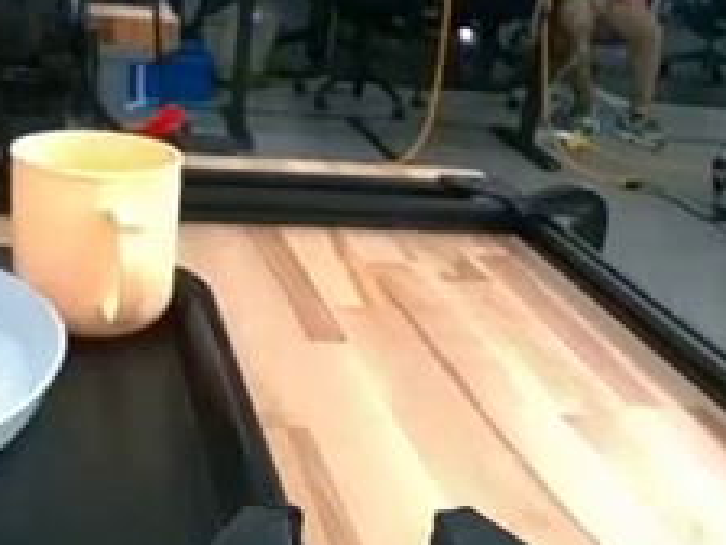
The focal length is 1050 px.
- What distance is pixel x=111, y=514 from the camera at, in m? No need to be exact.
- 0.39 metres
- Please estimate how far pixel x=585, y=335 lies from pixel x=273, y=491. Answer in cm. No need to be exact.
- 29 centimetres
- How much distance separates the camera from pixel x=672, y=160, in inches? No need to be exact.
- 181 inches
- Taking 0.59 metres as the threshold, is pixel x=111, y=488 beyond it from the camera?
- no
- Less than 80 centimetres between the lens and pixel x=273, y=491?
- yes
